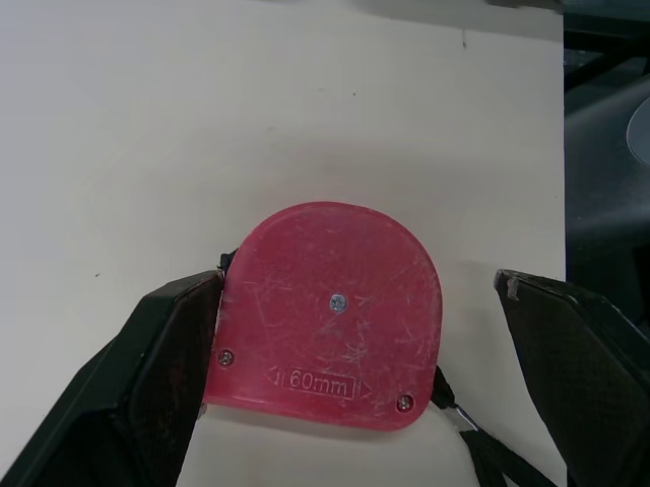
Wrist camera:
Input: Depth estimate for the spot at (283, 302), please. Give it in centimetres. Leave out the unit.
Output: 9.5
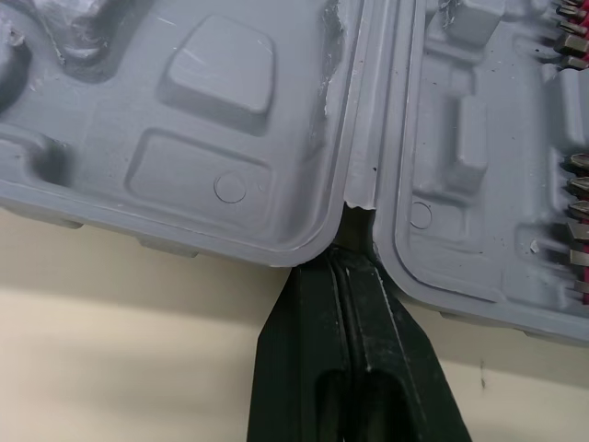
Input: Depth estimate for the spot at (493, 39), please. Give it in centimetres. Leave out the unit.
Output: 12.5
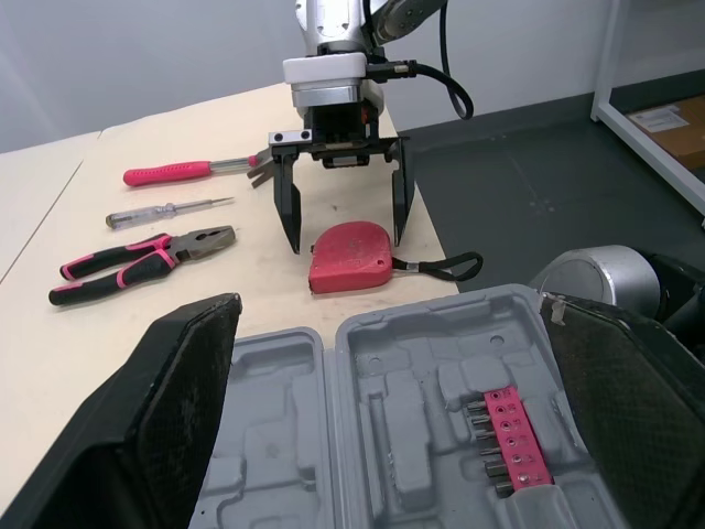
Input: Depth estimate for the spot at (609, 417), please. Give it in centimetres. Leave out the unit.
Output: 7.6
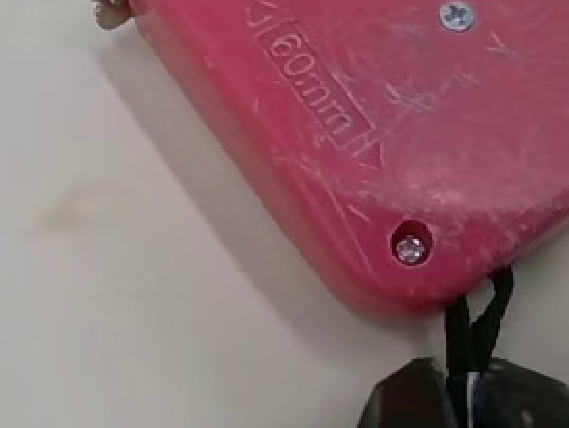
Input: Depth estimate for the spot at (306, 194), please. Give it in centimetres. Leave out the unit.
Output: 9.0
